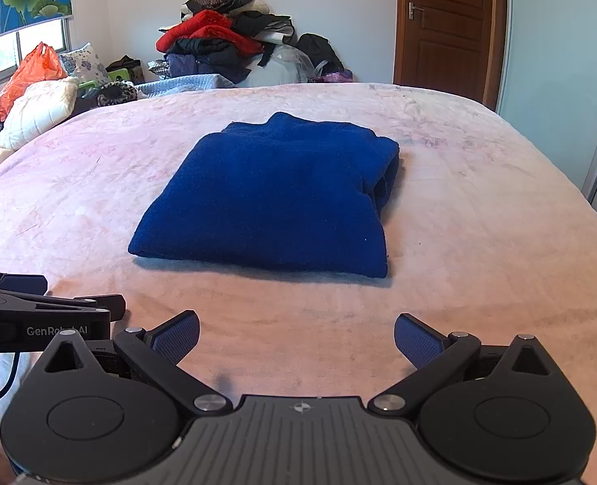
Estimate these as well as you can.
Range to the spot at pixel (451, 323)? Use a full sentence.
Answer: From where the picture was taken, the spot at pixel (451, 323) is about 17.3 cm away.
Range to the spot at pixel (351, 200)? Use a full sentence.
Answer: From where the picture was taken, the spot at pixel (351, 200) is about 21.5 cm away.
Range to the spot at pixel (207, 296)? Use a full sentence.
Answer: From where the picture was taken, the spot at pixel (207, 296) is about 19.6 cm away.
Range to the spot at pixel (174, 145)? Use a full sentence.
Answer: From where the picture was taken, the spot at pixel (174, 145) is about 42.2 cm away.
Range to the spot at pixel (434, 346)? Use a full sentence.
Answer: From where the picture was taken, the spot at pixel (434, 346) is about 9.5 cm away.
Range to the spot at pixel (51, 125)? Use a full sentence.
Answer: From where the picture was taken, the spot at pixel (51, 125) is about 66.6 cm away.
